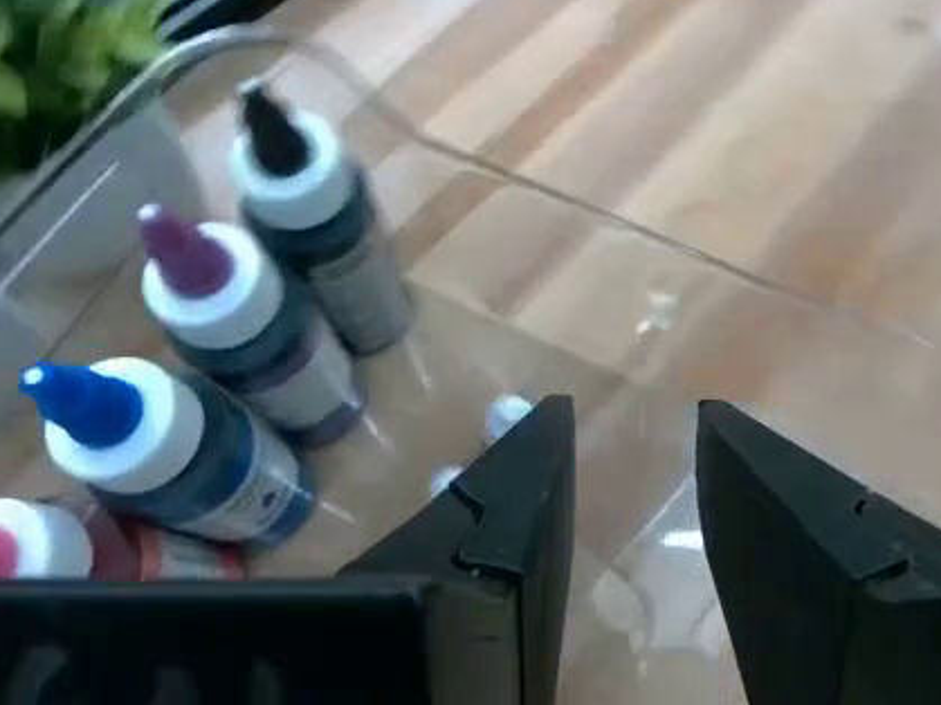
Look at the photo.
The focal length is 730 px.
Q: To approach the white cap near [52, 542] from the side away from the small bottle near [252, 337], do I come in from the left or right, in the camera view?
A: left
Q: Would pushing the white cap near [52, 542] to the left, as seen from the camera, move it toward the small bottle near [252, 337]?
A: no
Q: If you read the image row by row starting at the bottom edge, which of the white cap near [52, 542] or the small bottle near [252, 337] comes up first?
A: the white cap
